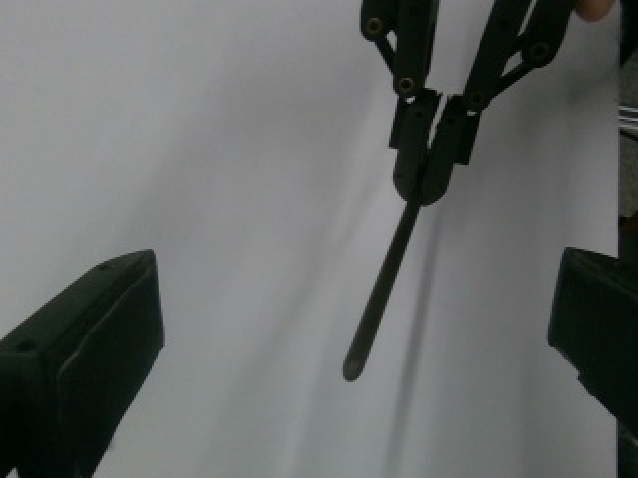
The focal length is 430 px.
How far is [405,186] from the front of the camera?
178mm

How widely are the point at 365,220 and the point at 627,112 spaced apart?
122.6cm

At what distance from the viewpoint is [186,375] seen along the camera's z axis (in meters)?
0.20

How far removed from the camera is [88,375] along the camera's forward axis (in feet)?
0.22

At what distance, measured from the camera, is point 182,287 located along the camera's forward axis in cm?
22.3

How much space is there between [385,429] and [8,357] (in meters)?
0.16

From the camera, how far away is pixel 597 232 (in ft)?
0.76

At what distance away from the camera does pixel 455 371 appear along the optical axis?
0.649ft

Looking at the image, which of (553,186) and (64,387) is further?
(553,186)

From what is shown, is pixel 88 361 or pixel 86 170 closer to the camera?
pixel 88 361

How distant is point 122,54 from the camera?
1.053ft

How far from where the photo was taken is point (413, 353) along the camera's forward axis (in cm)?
20.3

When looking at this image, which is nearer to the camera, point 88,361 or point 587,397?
point 88,361

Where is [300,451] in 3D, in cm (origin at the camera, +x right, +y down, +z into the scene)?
(-0.8, 9.0, 18.3)

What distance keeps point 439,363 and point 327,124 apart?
16.1 cm

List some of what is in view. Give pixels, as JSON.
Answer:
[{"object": "rod", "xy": [381, 289]}]

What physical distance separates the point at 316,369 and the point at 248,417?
36 millimetres

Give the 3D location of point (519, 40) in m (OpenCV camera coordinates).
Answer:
(0.063, -0.063, 0.137)
